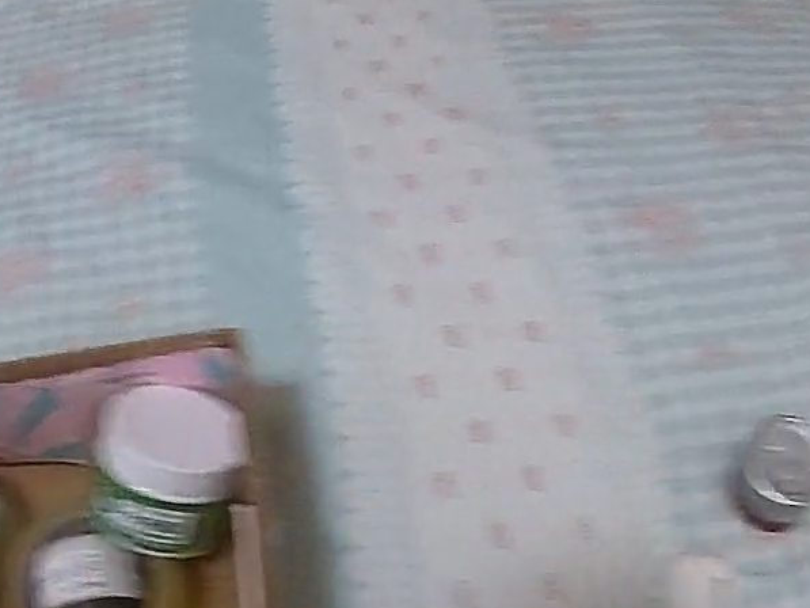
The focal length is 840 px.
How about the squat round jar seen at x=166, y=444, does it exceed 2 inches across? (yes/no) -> yes
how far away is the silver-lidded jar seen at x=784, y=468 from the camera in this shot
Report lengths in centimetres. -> ~37.3 centimetres
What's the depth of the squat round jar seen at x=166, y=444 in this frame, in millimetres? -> ~361 millimetres
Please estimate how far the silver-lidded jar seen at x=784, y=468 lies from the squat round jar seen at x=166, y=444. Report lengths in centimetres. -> ~30.0 centimetres
